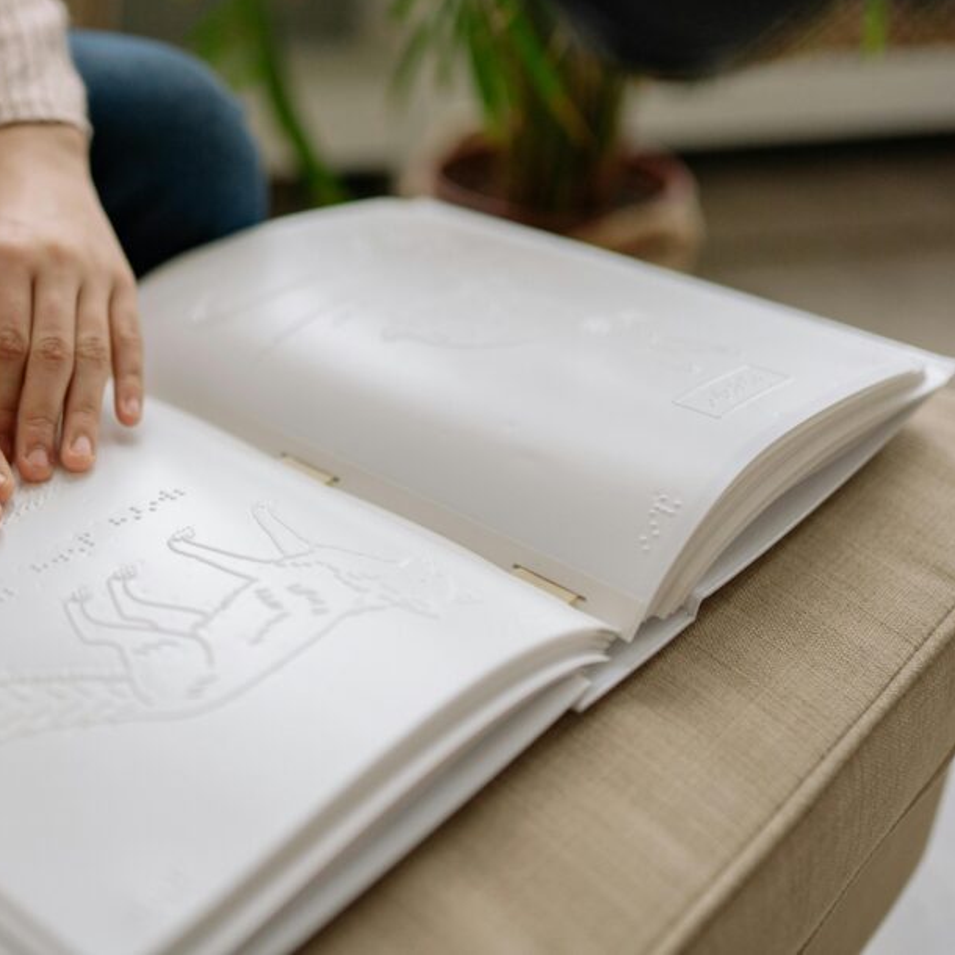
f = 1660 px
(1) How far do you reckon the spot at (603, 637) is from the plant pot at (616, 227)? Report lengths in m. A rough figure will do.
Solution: ~0.56 m.
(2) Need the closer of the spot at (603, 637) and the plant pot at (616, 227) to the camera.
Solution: The spot at (603, 637).
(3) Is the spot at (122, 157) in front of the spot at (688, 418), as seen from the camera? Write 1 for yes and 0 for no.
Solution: 0
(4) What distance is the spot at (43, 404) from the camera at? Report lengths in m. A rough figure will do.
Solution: ~0.55 m.
